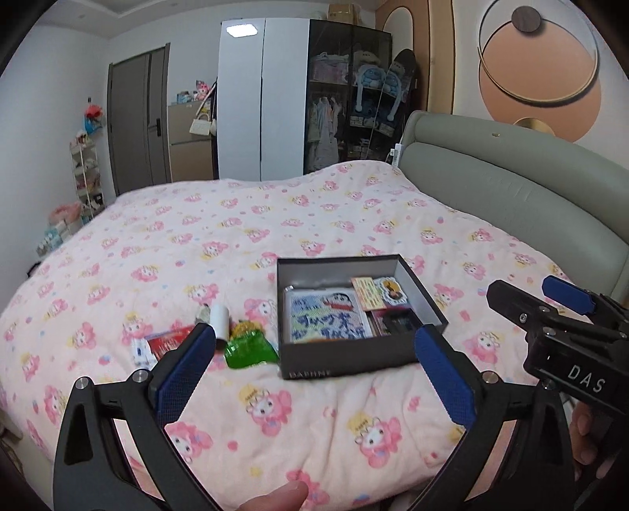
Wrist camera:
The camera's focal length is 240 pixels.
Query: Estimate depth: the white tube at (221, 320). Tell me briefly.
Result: I'd estimate 447 mm.
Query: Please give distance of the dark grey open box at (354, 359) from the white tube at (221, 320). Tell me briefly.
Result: Approximately 267 mm.
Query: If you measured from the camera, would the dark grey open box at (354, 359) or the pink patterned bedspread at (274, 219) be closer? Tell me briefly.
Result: The dark grey open box is in front.
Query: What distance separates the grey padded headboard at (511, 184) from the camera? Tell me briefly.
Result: 684 mm.
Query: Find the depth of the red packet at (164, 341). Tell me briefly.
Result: About 390 mm.
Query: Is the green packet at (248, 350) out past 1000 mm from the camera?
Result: no
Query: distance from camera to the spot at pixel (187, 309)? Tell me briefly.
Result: Its depth is about 494 mm.
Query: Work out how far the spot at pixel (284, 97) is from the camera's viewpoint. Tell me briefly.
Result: 1742 mm.
